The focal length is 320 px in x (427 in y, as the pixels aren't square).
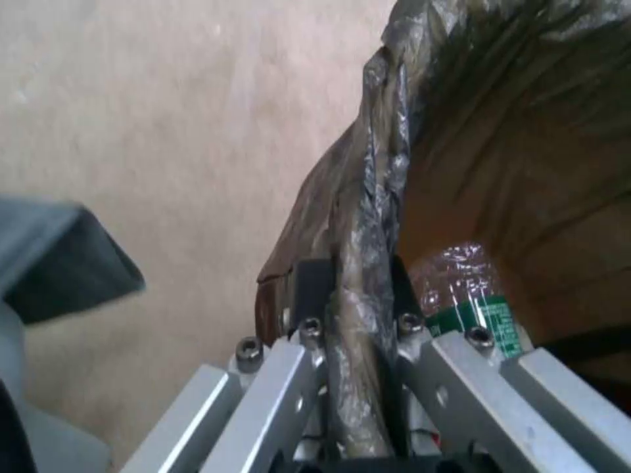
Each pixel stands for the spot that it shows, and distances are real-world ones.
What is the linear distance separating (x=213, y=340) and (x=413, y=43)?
0.376 m

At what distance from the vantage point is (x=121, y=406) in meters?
0.377

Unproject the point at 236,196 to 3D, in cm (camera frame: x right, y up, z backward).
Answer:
(-13.3, 5.2, -55.1)

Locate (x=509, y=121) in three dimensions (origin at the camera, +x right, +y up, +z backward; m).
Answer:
(0.118, 0.053, -0.195)

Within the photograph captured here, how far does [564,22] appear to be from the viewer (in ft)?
0.527

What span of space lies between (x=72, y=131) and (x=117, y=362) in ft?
1.308

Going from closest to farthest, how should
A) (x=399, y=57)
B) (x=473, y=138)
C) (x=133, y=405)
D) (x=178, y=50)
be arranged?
1. (x=399, y=57)
2. (x=473, y=138)
3. (x=133, y=405)
4. (x=178, y=50)

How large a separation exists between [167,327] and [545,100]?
0.438 m

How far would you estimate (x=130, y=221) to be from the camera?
0.516m

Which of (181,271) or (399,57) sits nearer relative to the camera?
(399,57)

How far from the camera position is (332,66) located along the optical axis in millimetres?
738

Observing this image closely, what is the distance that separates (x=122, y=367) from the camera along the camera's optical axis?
1.294 feet

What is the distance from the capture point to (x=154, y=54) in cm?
72.1

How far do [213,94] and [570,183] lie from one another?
632 mm

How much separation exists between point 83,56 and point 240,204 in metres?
0.490

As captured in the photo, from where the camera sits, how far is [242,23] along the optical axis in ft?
2.605

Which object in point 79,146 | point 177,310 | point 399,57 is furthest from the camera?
point 79,146

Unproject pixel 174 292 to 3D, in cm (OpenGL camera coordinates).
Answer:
(-20.0, -5.8, -45.7)

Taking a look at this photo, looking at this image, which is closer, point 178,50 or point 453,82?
point 453,82

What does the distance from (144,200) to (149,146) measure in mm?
99

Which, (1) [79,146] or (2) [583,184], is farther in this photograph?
(1) [79,146]

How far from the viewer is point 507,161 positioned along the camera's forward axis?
21.1 cm

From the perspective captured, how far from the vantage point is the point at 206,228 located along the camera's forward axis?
0.517 metres
